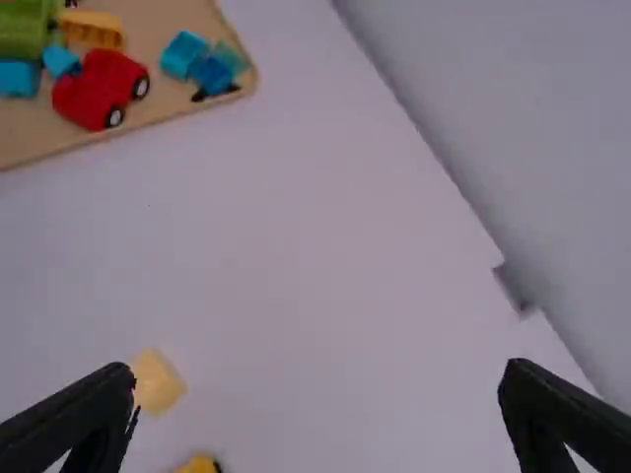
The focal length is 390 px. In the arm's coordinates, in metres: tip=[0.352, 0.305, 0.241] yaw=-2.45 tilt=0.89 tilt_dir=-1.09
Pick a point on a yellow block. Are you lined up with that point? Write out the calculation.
Yellow block: at (161, 386)
Spot straight below the gripper: (245, 401)
Gap right in the picture ≈ -0.071 m
Gap up in the picture ≈ 0.011 m
Picture right, in the arm's axes = (cos(yaw), sin(yaw)) = (cos(-2.45), sin(-2.45)) = (-0.770, -0.638)
Picture up, in the arm's axes = (-sin(yaw), cos(yaw)) = (0.638, -0.770)
Move = gap right × picture right + gap up × picture up = -0.071 × (-0.770, -0.638) + 0.011 × (0.638, -0.770) = (0.062, 0.037) m
Goal = tip + move = (0.352, 0.305) + (0.062, 0.037) = (0.414, 0.342) m
Distance to move = √(0.062² + 0.037²) = 0.072 m
Lined up (within 0.02 m)? 0.072 ≥ 0.02, so no
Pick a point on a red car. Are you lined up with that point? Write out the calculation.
Red car: at (93, 96)
Spot straight below the gripper: (245, 401)
Gap right in the picture ≈ -0.171 m
Gap up in the picture ≈ 0.282 m
Picture right, in the arm's axes = (cos(yaw), sin(yaw)) = (cos(-2.45), sin(-2.45)) = (-0.770, -0.638)
Picture up, in the arm's axes = (-sin(yaw), cos(yaw)) = (0.638, -0.770)
Move = gap right × picture right + gap up × picture up = -0.171 × (-0.770, -0.638) + 0.282 × (0.638, -0.770) = (0.312, -0.108) m
Goal = tip + move = (0.352, 0.305) + (0.312, -0.108) = (0.664, 0.197) m
Distance to move = √(0.312² + (-0.108)²) = 0.330 m
Lined up (within 0.02 m)? 0.330 ≥ 0.02, so no
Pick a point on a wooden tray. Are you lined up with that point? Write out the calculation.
Wooden tray: at (34, 133)
Spot straight below the gripper: (245, 401)
Gap right in the picture ≈ -0.226 m
Gap up in the picture ≈ 0.248 m
Picture right, in the arm's axes = (cos(yaw), sin(yaw)) = (cos(-2.45), sin(-2.45)) = (-0.770, -0.638)
Picture up, in the arm's axes = (-sin(yaw), cos(yaw)) = (0.638, -0.770)
Move = gap right × picture right + gap up × picture up = -0.226 × (-0.770, -0.638) + 0.248 × (0.638, -0.770) = (0.332, -0.047) m
Goal = tip + move = (0.352, 0.305) + (0.332, -0.047) = (0.684, 0.258) m
Distance to move = √(0.332² + (-0.047)²) = 0.335 m
Lined up (within 0.02 m)? 0.335 ≥ 0.02, so no
